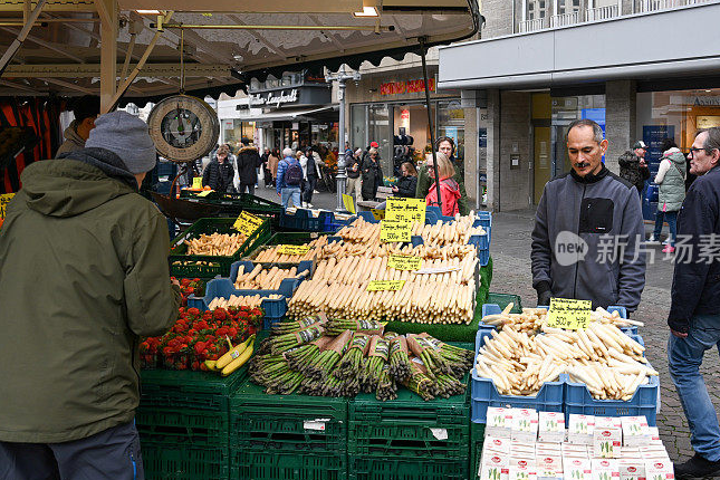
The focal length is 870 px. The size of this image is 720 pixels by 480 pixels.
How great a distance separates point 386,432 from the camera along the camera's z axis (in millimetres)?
3988

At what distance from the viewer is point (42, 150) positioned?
14.5m

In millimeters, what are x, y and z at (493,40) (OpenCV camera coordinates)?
(3588, -5338, 23412)

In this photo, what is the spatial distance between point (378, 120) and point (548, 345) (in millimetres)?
31093

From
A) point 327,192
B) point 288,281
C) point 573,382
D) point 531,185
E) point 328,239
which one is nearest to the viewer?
point 573,382

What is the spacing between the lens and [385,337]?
191 inches

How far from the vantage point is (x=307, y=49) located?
933cm

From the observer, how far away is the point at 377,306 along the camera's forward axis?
546cm

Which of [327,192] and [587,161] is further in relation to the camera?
[327,192]

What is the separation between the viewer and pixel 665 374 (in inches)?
315

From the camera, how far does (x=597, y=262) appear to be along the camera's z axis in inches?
199

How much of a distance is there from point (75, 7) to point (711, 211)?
5.69 metres

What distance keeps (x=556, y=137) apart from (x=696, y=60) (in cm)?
757

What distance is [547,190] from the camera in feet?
17.4

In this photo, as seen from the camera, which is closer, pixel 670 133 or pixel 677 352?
pixel 677 352

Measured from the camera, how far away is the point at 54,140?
1470 centimetres

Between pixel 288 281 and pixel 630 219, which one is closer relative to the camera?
pixel 630 219

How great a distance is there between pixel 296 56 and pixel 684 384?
582 centimetres

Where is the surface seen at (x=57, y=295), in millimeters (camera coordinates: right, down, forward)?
(-1095, 200, 3148)

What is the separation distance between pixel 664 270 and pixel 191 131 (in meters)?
8.70

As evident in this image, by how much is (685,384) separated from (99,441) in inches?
148

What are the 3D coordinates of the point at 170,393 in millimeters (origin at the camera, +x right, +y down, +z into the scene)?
(-903, 730, 4134)

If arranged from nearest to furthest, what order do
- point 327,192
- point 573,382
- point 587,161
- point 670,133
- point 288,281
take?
point 573,382 → point 587,161 → point 288,281 → point 670,133 → point 327,192
